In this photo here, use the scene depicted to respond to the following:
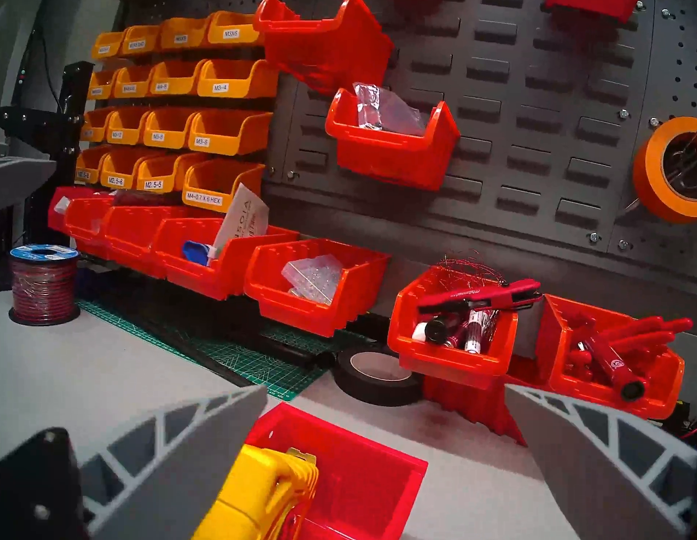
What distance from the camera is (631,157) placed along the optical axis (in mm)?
363

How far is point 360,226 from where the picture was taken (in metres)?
0.51

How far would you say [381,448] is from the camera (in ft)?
0.67

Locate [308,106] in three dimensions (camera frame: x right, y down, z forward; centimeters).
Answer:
(-6.0, -23.7, 51.7)

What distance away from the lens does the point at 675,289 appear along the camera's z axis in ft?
1.19

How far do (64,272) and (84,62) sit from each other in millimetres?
358

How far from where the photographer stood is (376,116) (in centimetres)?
35.4

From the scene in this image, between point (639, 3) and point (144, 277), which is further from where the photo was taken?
point (144, 277)

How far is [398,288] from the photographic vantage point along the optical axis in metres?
0.47

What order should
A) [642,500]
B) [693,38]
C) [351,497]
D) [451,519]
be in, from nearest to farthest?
[642,500] → [351,497] → [451,519] → [693,38]

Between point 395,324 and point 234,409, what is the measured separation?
0.22 metres

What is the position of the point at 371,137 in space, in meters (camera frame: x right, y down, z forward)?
(0.019, -0.120, 0.321)

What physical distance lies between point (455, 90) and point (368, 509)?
1.516 ft

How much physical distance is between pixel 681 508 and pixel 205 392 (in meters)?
0.39

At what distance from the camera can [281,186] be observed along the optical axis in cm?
54.9

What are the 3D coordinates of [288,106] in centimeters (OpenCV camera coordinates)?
(-9.0, -24.1, 52.9)

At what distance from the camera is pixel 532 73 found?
1.304ft

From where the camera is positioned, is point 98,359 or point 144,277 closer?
point 98,359

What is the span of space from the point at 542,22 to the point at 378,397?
1.627 ft

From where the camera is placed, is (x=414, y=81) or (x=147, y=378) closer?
(x=147, y=378)

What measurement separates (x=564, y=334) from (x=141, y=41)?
2.344ft

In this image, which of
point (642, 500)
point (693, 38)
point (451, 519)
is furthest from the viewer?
point (693, 38)

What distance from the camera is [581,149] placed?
0.39m
